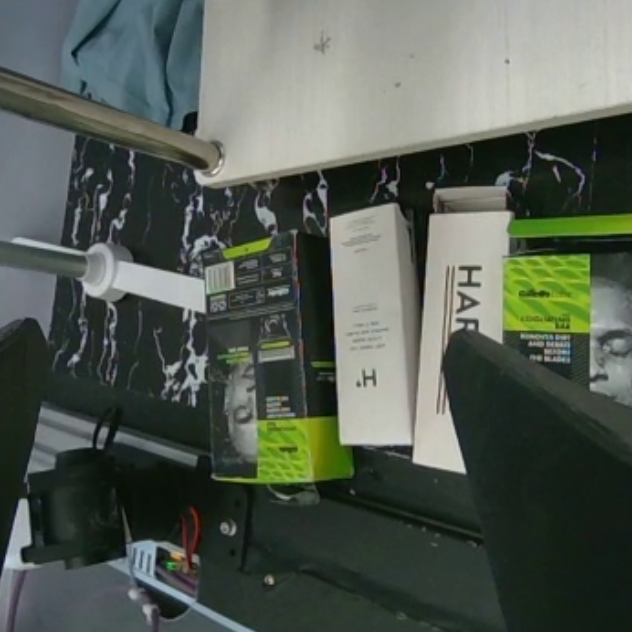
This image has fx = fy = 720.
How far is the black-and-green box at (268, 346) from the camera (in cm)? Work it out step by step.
Real size ≈ 17.9 cm
Opposite edges: (257, 241), (284, 483)
Size in pixels = sqrt((284 - 257)^2 + (483 - 241)^2) = 244 px
Depth = focal length * real size / size in pixels = 720 * 17.9 / 244 = 52.8 cm
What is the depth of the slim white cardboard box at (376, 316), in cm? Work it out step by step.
Real size ≈ 16.3 cm
Opposite edges: (372, 209), (381, 445)
Size in pixels = sqrt((381 - 372)^2 + (445 - 209)^2) = 236 px
Depth = focal length * real size / size in pixels = 720 * 16.3 / 236 = 49.7 cm
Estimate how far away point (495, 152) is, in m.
0.49
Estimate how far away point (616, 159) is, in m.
0.43
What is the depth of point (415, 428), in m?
0.47
